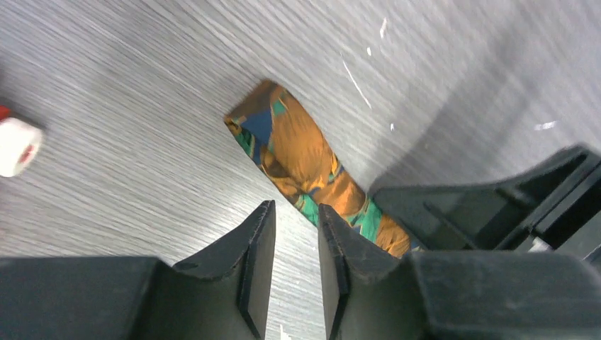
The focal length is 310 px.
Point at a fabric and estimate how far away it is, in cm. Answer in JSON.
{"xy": [276, 132], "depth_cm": 15.9}
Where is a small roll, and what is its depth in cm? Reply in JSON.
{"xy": [21, 137], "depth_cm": 14.2}
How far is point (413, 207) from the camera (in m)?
0.208
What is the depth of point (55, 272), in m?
0.033
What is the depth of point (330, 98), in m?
0.203
